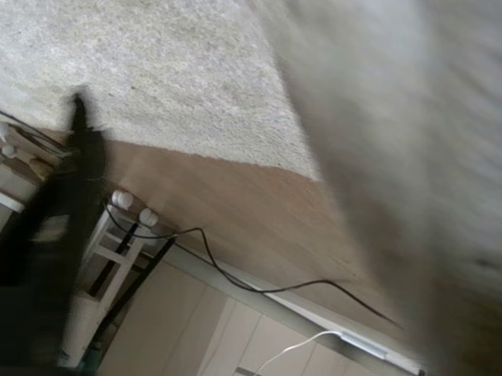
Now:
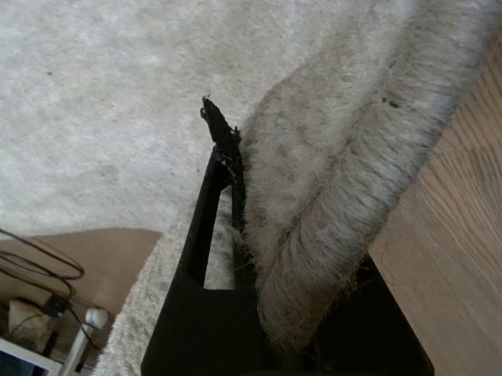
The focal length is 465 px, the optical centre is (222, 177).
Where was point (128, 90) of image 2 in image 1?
[24, 20]
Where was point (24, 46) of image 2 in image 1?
out of view
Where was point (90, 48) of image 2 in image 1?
out of view
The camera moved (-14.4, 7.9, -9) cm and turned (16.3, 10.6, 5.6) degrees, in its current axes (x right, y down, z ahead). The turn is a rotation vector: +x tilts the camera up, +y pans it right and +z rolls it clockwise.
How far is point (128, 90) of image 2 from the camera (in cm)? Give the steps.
Match in image 1: (24, 20)
Lens distortion: small
Corrected for the turn = (24, 20) rotated by (-16.3, -10.6, -5.6) degrees = (-84, 174)
Parallax in x = -84 − 128 = -212 px
Pixels from centre = -84 − 222 = -306 px
Depth = (focal length × move right − pixels from centre × move ahead) / parallax = (465 × (-14.4) − (-306) × (-9)) / (-212) = (-6696 − 2754) / (-212) = -9450 / (-212) = 44.6 cm
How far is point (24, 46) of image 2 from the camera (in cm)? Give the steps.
Match in image 1: out of view, so can't triangulate
Depth ≈ 43.4 cm
